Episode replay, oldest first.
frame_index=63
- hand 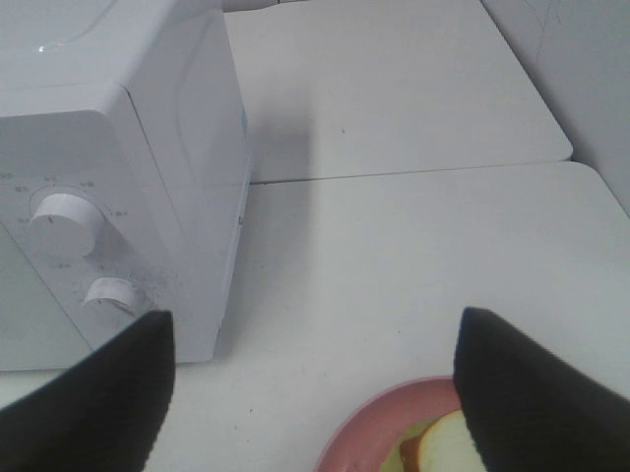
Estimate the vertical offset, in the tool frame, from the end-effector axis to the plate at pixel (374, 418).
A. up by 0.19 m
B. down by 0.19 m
B. down by 0.19 m
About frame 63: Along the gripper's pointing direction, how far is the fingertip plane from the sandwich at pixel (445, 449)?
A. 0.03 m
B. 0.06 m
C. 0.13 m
C. 0.13 m
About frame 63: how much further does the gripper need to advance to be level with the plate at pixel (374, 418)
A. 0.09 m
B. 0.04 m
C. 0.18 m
C. 0.18 m
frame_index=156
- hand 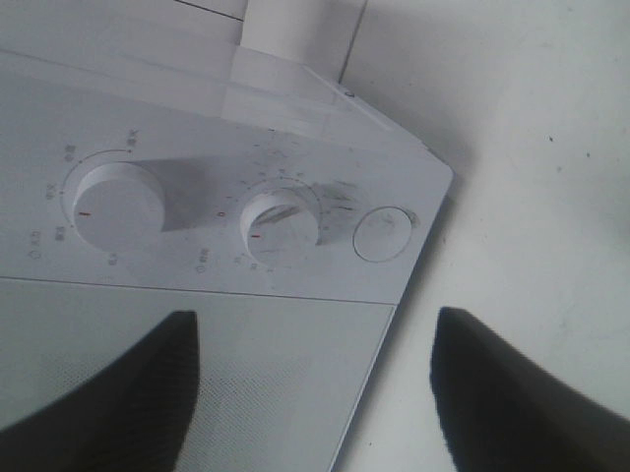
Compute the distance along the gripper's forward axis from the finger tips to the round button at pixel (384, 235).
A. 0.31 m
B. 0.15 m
B. 0.15 m
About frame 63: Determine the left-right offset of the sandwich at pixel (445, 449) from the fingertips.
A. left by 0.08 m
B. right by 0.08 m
B. right by 0.08 m
